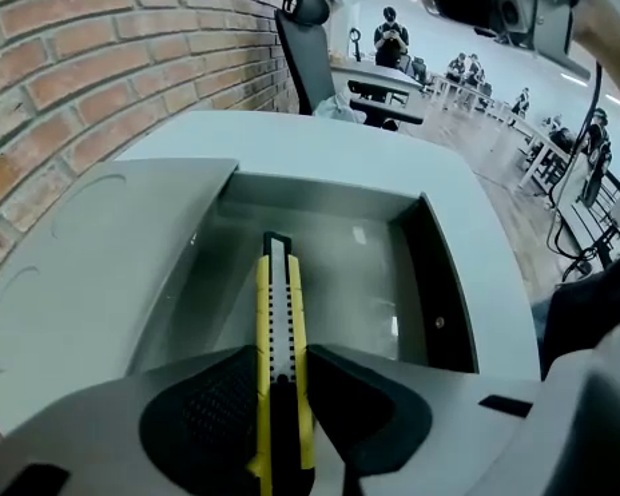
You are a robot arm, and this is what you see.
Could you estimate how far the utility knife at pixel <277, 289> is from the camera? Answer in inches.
4.2 inches
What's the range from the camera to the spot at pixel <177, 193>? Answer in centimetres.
11.3 centimetres
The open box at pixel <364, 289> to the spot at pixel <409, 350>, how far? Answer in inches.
2.0 inches
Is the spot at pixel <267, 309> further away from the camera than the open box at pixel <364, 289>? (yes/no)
no
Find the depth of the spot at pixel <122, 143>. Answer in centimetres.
23.7 centimetres
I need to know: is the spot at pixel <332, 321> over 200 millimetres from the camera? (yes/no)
no
